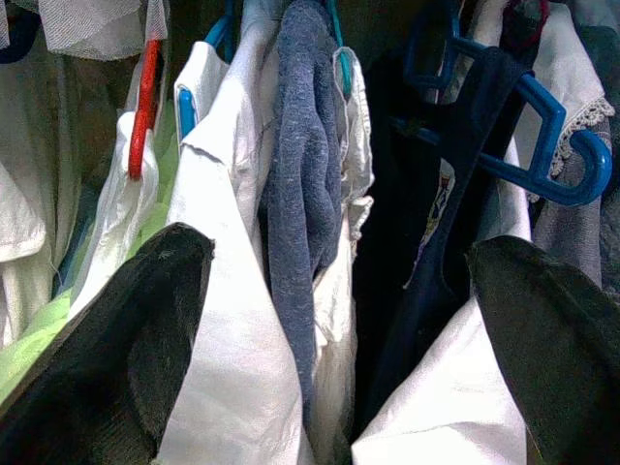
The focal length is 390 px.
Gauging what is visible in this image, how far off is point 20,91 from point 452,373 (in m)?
0.46

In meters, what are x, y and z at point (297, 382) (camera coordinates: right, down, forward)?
(-0.008, 0.094, 0.239)

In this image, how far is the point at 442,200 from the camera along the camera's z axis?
28.9 centimetres

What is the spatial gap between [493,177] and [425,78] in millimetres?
118

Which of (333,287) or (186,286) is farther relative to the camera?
(333,287)

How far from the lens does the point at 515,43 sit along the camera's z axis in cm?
31.5

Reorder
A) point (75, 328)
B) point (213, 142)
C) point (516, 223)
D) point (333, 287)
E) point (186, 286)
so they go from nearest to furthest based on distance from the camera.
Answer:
1. point (75, 328)
2. point (186, 286)
3. point (213, 142)
4. point (516, 223)
5. point (333, 287)

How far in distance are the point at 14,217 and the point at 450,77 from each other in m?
0.39

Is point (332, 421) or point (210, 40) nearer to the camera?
point (210, 40)

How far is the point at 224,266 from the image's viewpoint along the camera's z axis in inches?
7.11

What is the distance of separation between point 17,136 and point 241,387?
366 mm

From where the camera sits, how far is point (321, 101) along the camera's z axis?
203 millimetres

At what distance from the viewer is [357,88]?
22.9 centimetres

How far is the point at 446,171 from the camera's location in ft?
0.95

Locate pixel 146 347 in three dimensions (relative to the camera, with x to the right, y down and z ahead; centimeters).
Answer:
(-2.7, 2.0, 6.5)

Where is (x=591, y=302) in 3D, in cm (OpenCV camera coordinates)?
(4.7, 1.3, 6.6)

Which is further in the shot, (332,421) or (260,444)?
(332,421)

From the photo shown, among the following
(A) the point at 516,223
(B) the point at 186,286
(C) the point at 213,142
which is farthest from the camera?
(A) the point at 516,223

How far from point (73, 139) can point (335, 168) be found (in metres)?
0.39

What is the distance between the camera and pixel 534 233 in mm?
260

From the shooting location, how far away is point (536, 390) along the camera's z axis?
0.08m

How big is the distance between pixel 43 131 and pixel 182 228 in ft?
1.46

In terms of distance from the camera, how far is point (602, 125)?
0.788ft
